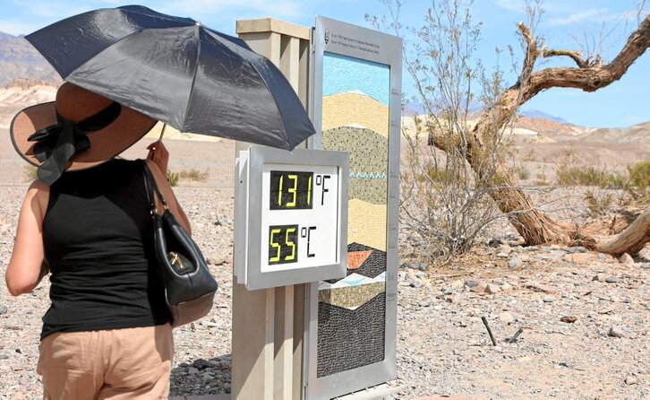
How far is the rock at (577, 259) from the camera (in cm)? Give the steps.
Edge pixels: (563, 258), (594, 258)
Real size ≈ 39.3 cm
Apparent size = 594 − 563 = 31 px
Focal length ≈ 770 px
Depth = focal length × real size / apparent size = 770 × 39.3 / 31 = 976.2 cm
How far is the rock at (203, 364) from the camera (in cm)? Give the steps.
Edge pixels: (192, 366), (210, 363)
Real size ≈ 12.9 cm
Apparent size = √((210 − 192)² + (366 − 363)²) = 18 px
Depth = focal length × real size / apparent size = 770 × 12.9 / 18 = 551.8 cm
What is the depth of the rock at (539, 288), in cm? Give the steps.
Edge pixels: (523, 286), (556, 291)
Real size ≈ 34.8 cm
Apparent size = √((556 − 523)² + (291 − 286)²) = 33 px
Depth = focal length × real size / apparent size = 770 × 34.8 / 33 = 812.0 cm
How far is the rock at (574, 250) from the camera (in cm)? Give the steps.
Edge pixels: (564, 250), (586, 249)
Real size ≈ 29.9 cm
Apparent size = √((586 − 564)² + (250 − 249)²) = 22 px
Depth = focal length × real size / apparent size = 770 × 29.9 / 22 = 1046.5 cm
